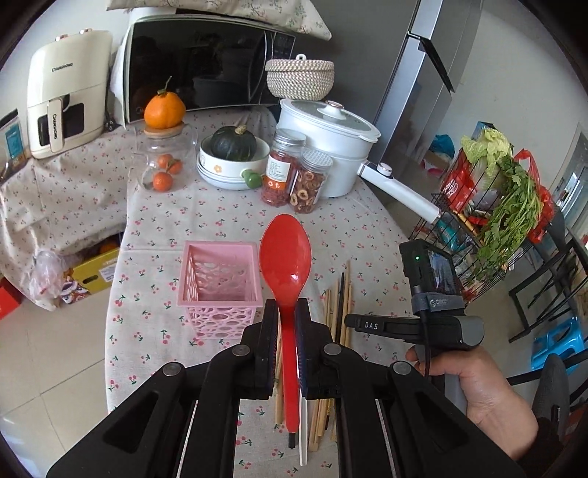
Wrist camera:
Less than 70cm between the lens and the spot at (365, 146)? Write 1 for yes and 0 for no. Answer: 1
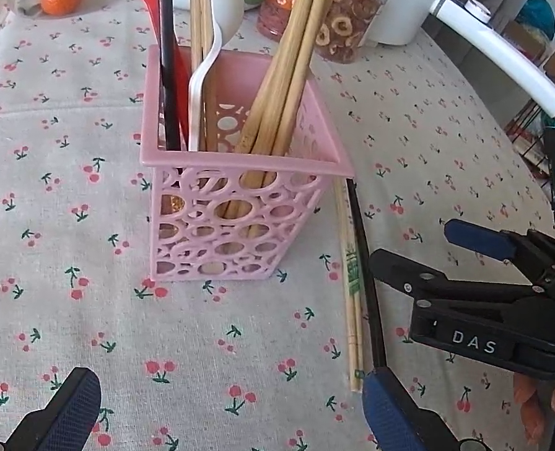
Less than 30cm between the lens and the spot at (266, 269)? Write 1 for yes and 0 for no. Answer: 1
